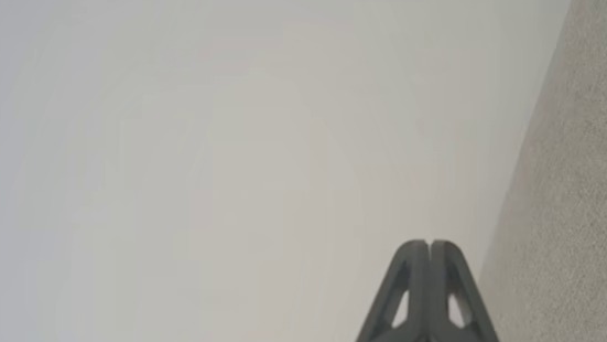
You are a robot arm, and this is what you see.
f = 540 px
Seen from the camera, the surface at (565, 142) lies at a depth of 29.7 cm.
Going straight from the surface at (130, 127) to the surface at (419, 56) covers 28.9 cm.
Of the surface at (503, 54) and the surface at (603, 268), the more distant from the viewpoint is the surface at (503, 54).
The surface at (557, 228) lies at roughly 28.9 cm from the camera.
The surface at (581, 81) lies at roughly 28.6 cm from the camera.
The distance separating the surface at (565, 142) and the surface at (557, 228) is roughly 5.1 cm.
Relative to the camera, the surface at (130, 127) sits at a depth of 57.9 cm.
